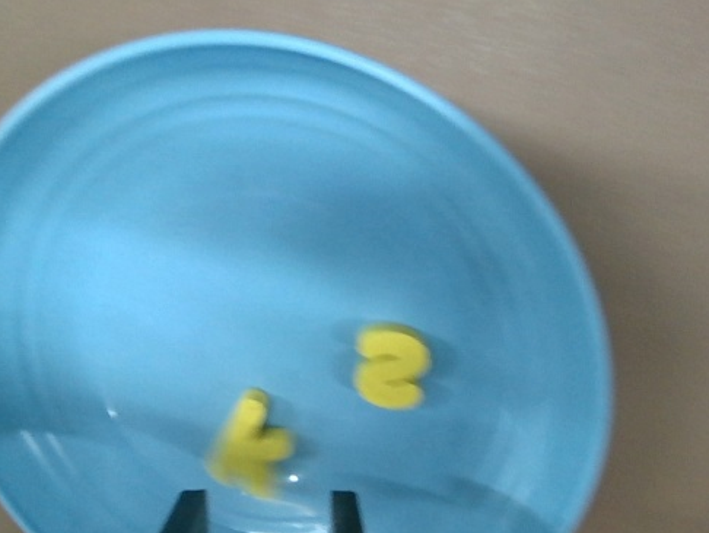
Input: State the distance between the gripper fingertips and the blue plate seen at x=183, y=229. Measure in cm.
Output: 8.8
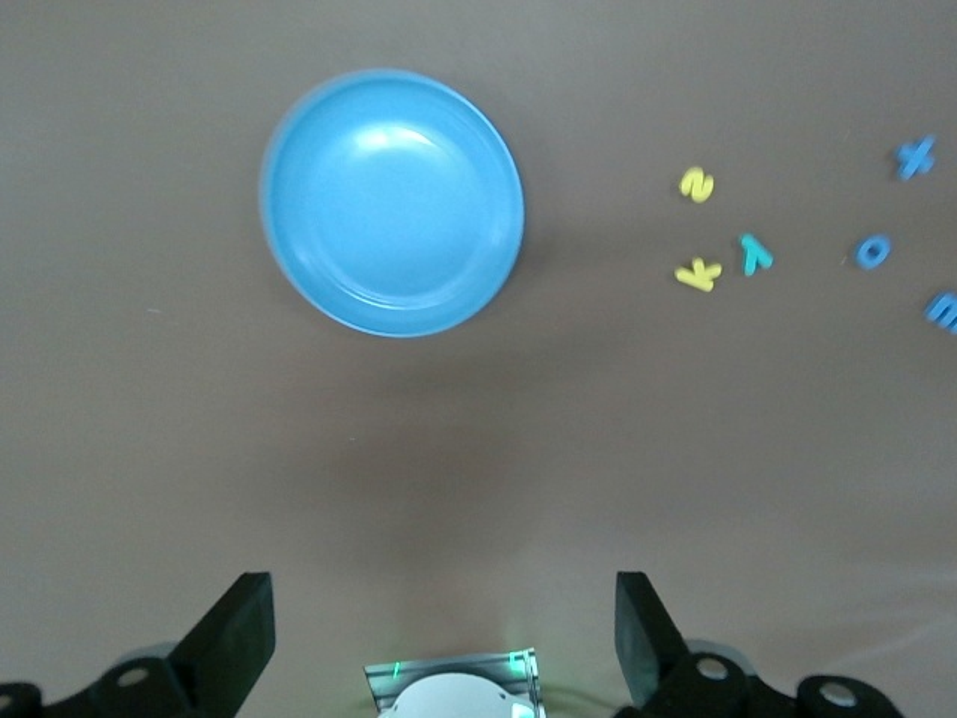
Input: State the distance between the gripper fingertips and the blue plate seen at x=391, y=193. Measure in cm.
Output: 35.3
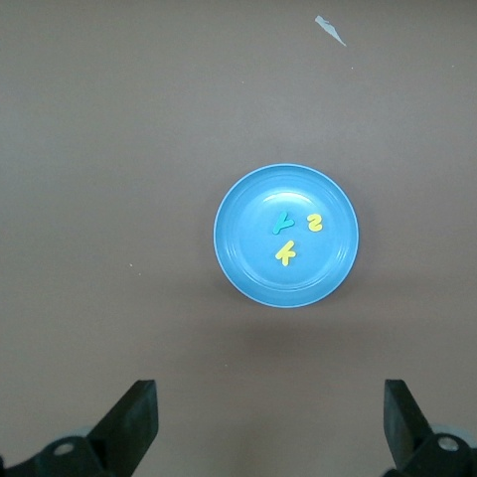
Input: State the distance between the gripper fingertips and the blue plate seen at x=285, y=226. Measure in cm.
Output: 38.4
